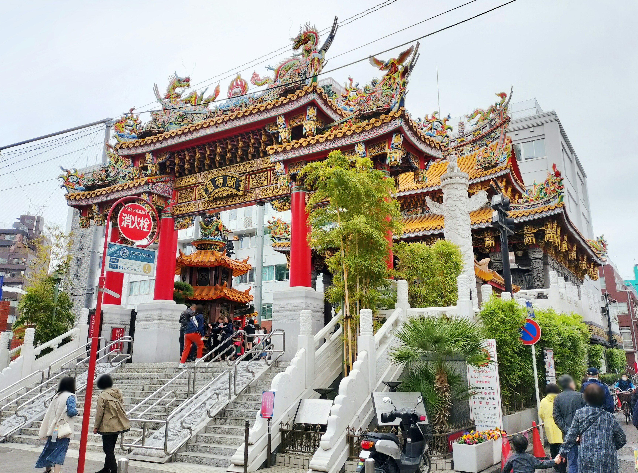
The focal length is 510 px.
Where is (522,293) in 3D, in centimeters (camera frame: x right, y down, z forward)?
(715, 200, 1785)

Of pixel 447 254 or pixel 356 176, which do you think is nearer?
pixel 356 176

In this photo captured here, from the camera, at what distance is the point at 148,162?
19055mm

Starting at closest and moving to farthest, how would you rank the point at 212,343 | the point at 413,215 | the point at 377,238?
the point at 377,238 → the point at 212,343 → the point at 413,215

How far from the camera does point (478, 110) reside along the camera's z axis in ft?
85.2

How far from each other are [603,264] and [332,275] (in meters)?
17.6

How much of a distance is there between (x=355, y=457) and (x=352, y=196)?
5.83m

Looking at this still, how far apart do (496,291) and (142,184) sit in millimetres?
15562

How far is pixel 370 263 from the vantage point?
39.6 feet

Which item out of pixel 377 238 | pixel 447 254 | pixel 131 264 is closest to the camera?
pixel 131 264

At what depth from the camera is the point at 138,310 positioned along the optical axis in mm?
17795

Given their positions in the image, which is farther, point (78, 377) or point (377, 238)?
point (78, 377)

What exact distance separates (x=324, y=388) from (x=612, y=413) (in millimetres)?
5791

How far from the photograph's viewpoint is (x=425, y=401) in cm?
998

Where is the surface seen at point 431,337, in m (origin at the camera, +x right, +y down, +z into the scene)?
(2.21, 1.98, 10.07)

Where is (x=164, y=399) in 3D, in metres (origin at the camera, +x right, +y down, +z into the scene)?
(-3.81, 4.02, 12.73)

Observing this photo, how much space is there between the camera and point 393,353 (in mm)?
10877

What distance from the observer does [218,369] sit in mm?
13907

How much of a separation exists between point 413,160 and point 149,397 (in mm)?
9628

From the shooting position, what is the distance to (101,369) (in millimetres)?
16129

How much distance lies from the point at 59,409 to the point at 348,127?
9925mm

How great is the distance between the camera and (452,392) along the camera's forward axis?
1027 cm
